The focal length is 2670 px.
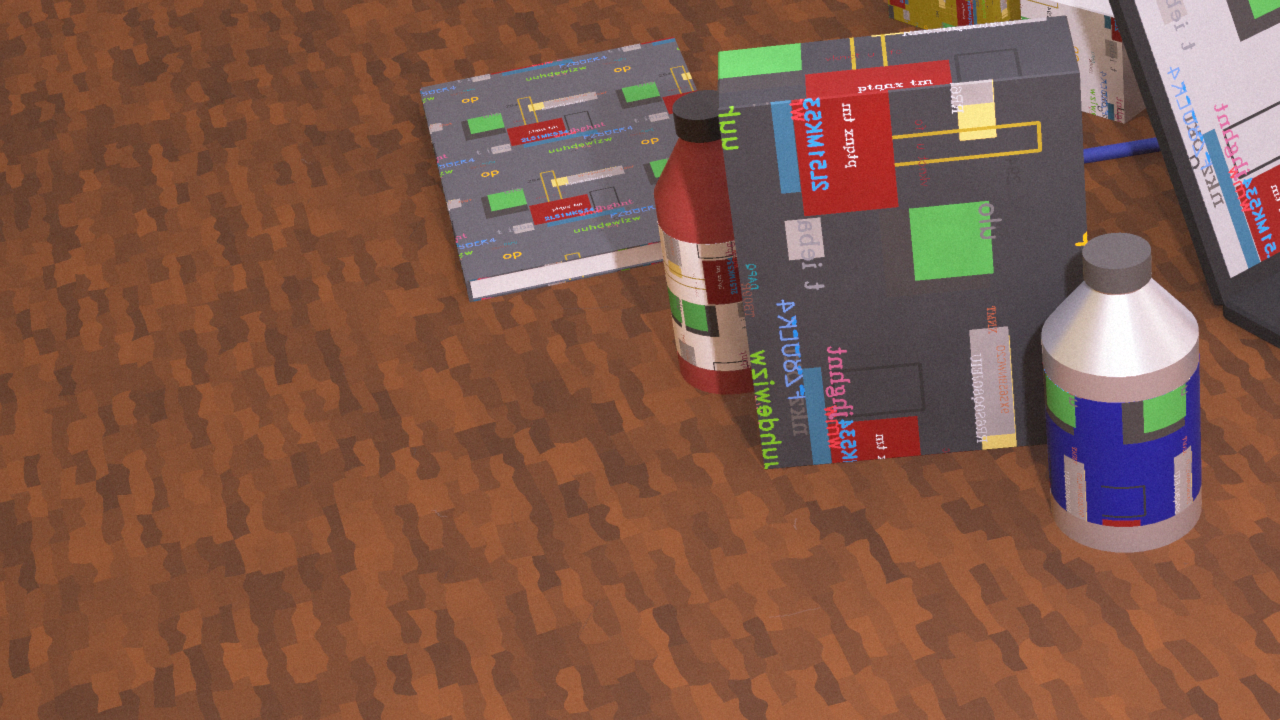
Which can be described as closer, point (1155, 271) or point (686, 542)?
point (686, 542)

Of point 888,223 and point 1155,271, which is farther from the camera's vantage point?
point 1155,271

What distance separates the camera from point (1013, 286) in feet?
4.121

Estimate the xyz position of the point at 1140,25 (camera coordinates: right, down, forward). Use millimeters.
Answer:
(252, -168, 1344)

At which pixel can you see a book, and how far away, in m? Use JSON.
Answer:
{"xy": [557, 165], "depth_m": 1.572}

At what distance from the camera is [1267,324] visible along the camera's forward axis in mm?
1347

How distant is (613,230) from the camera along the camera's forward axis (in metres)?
1.502

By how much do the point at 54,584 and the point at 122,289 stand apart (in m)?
0.274

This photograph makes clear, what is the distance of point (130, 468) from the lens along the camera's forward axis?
1394 mm

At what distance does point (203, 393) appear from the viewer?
1.445m

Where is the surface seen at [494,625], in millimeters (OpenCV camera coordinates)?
(-68, 124, 1248)

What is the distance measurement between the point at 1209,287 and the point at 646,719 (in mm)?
400

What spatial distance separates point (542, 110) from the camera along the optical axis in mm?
1630

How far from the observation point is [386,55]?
5.747ft

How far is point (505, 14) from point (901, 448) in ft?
1.917

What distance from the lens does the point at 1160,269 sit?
4.665 ft

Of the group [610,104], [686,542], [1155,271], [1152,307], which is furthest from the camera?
[610,104]

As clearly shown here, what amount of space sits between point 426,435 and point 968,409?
11.19 inches
